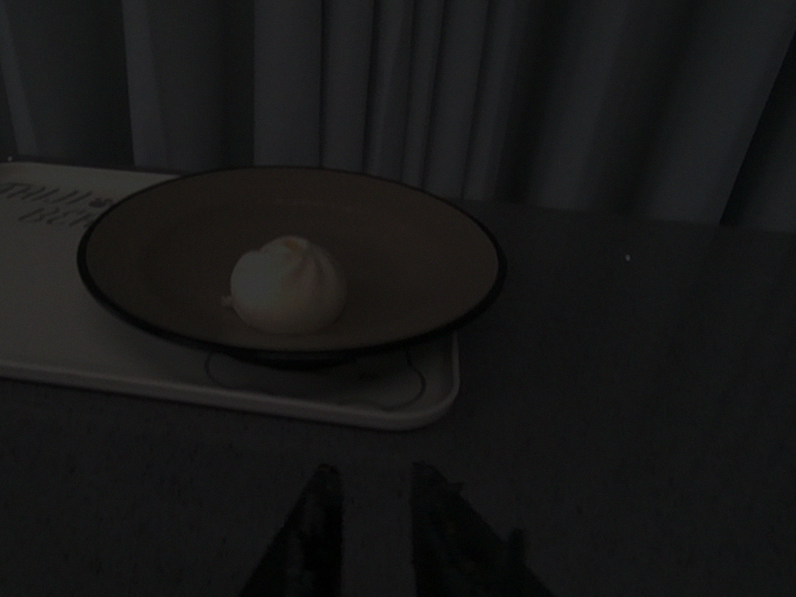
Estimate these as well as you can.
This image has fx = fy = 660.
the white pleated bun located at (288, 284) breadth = 0.058 m
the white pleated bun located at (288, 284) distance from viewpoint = 0.326 m
